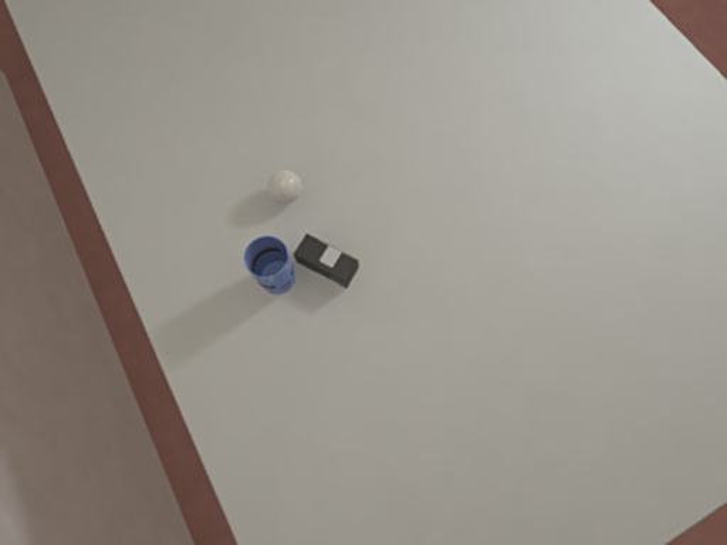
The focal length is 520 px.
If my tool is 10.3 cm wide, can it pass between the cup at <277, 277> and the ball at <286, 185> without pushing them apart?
Nope.
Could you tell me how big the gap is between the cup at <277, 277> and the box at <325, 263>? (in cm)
0.6 cm.
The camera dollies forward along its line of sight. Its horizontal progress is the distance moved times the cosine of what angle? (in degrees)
71 degrees.
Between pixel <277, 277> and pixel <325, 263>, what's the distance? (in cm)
6.8 cm.
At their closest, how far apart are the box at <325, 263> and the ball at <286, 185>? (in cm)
5.3 cm.
